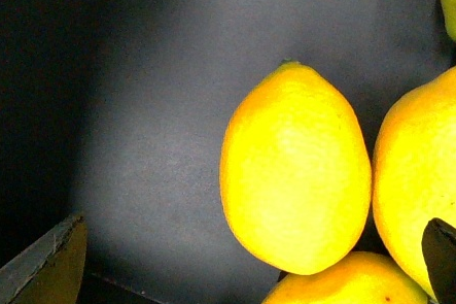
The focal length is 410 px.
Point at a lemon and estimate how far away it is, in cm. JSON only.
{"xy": [294, 159], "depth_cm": 14.8}
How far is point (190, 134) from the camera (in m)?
0.216
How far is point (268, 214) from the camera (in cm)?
15.2
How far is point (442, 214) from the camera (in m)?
0.138
